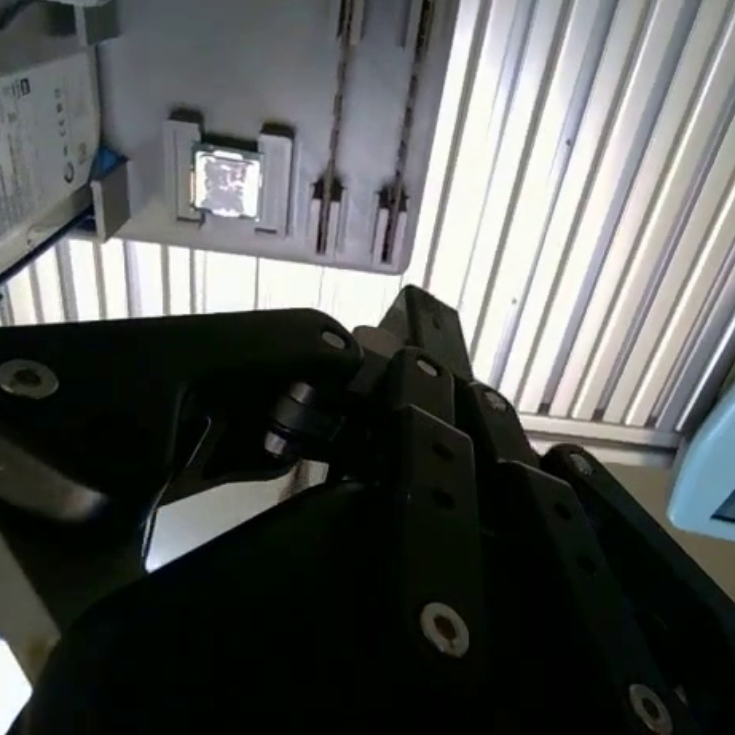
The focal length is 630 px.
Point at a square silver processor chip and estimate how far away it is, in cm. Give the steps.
Location: (227, 176)
Endpoints: (224, 217), (229, 149)
Span in pixels = √((229 − 224)² + (217 − 149)²) = 68 px
Real span ≈ 3.6 cm
Distance = focal length × real span ÷ span in pixels = 630 × 3.6 ÷ 68 = 33.4 cm
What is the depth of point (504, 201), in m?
0.36
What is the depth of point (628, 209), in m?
0.36
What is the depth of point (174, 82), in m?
0.31
